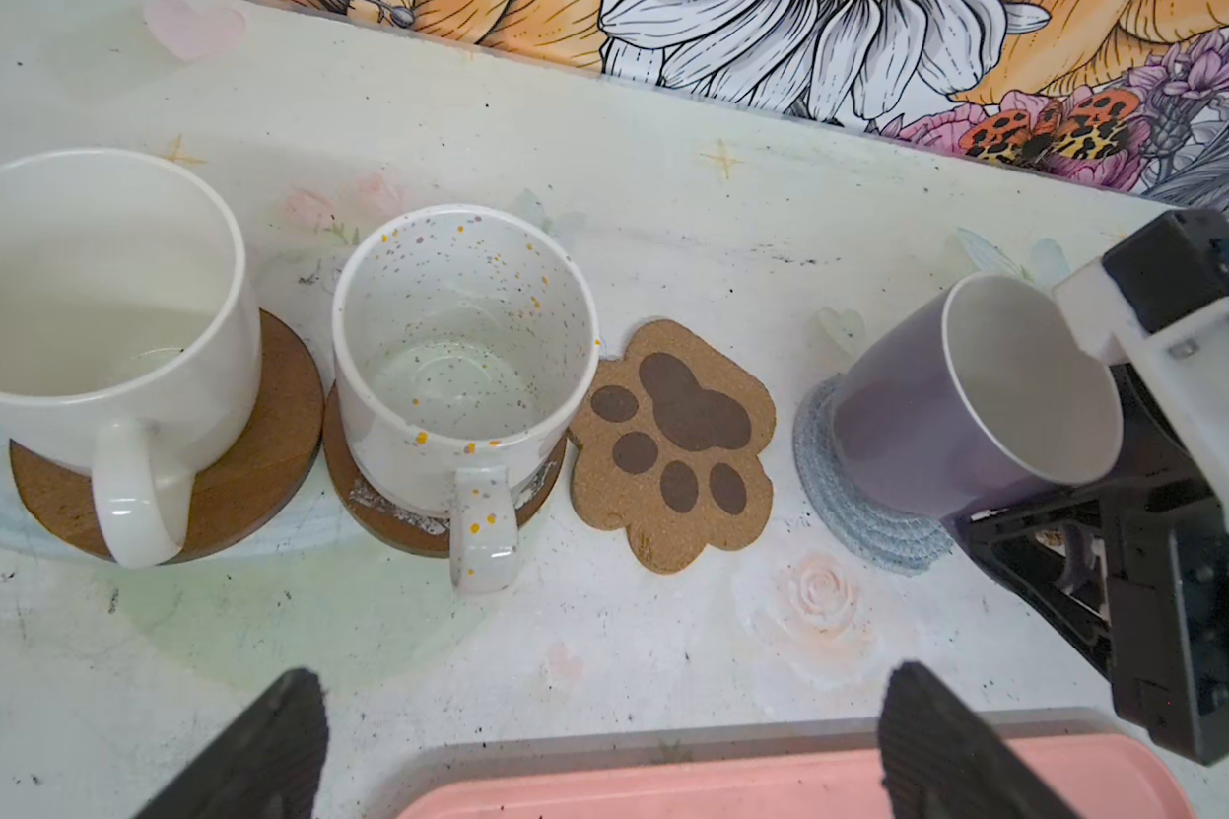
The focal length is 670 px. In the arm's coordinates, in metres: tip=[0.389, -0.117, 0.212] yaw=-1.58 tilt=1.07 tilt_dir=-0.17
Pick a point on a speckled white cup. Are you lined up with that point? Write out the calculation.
Speckled white cup: pixel (463, 356)
Going straight down, the gripper lands at: (456, 769)
Gap right in the image: about -0.016 m
Gap up in the image: about 0.152 m
Image right, in the arm's axes = (cos(yaw), sin(yaw)) = (cos(-1.58), sin(-1.58)) = (-0.009, -1.000)
Image up, in the arm's axes = (-sin(yaw), cos(yaw)) = (1.000, -0.009)
Move = gap right * image right + gap up * image up = -0.016 * (-0.009, -1.000) + 0.152 * (1.000, -0.009) = (0.152, 0.015) m
Target = tip + move = (0.389, -0.117) + (0.152, 0.015) = (0.541, -0.102) m
Length of the move = sqrt(0.152^2 + 0.015^2) = 0.153 m
Lined up (within 0.02 m)? 0.153 >= 0.02, so no
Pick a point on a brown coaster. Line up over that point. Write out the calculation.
Brown coaster: pixel (258, 456)
Going straight down, the gripper lands at: (456, 769)
Gap right in the image: about -0.093 m
Gap up in the image: about 0.101 m
Image right, in the arm's axes = (cos(yaw), sin(yaw)) = (cos(-1.58), sin(-1.58)) = (-0.009, -1.000)
Image up, in the arm's axes = (-sin(yaw), cos(yaw)) = (1.000, -0.009)
Move = gap right * image right + gap up * image up = -0.093 * (-0.009, -1.000) + 0.101 * (1.000, -0.009) = (0.102, 0.092) m
Target = tip + move = (0.389, -0.117) + (0.102, 0.092) = (0.491, -0.025) m
Length of the move = sqrt(0.102^2 + 0.092^2) = 0.137 m
Lined up already (within 0.02 m)? 0.137 >= 0.02, so no
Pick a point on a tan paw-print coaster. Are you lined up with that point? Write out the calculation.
Tan paw-print coaster: pixel (673, 443)
Going straight down, the gripper lands at: (456, 769)
Gap right in the image: about 0.093 m
Gap up in the image: about 0.131 m
Image right, in the arm's axes = (cos(yaw), sin(yaw)) = (cos(-1.58), sin(-1.58)) = (-0.009, -1.000)
Image up, in the arm's axes = (-sin(yaw), cos(yaw)) = (1.000, -0.009)
Move = gap right * image right + gap up * image up = 0.093 * (-0.009, -1.000) + 0.131 * (1.000, -0.009) = (0.130, -0.094) m
Target = tip + move = (0.389, -0.117) + (0.130, -0.094) = (0.519, -0.211) m
Length of the move = sqrt(0.130^2 + (-0.094)^2) = 0.160 m
Lined up (within 0.02 m)? 0.160 >= 0.02, so no
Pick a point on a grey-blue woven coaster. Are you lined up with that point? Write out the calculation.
Grey-blue woven coaster: pixel (843, 487)
Going straight down, the gripper lands at: (456, 769)
Gap right in the image: about 0.190 m
Gap up in the image: about 0.119 m
Image right, in the arm's axes = (cos(yaw), sin(yaw)) = (cos(-1.58), sin(-1.58)) = (-0.009, -1.000)
Image up, in the arm's axes = (-sin(yaw), cos(yaw)) = (1.000, -0.009)
Move = gap right * image right + gap up * image up = 0.190 * (-0.009, -1.000) + 0.119 * (1.000, -0.009) = (0.117, -0.191) m
Target = tip + move = (0.389, -0.117) + (0.117, -0.191) = (0.506, -0.308) m
Length of the move = sqrt(0.117^2 + (-0.191)^2) = 0.224 m
Lined up (within 0.02 m)? 0.224 >= 0.02, so no
